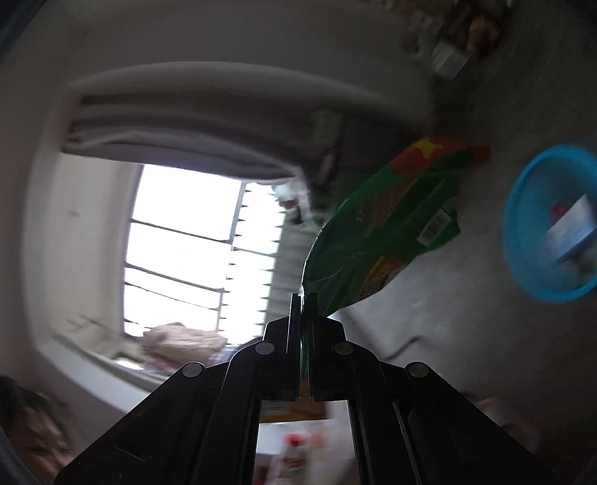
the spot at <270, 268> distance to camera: 2.359 m
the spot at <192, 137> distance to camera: 1.018 m
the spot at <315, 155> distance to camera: 1.121 m
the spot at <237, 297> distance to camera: 2.347 m
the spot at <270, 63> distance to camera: 0.861 m
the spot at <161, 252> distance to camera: 2.352 m
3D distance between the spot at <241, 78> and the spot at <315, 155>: 0.589 m
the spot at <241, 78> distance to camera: 0.997 m
